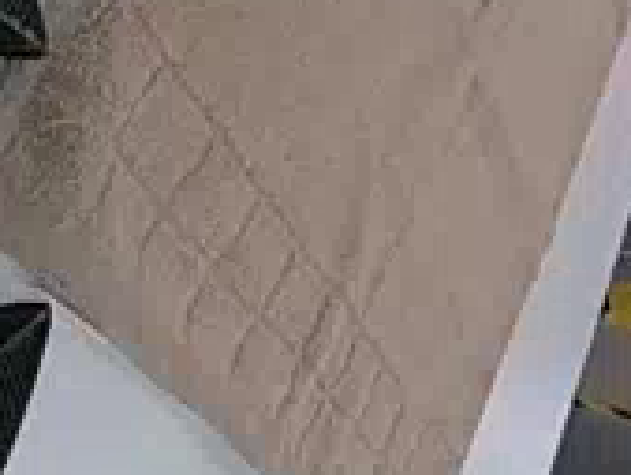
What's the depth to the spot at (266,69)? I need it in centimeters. 27.4 cm
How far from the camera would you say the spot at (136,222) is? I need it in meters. 0.239 m
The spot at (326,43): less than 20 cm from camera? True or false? false
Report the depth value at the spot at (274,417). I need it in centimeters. 30.7 cm
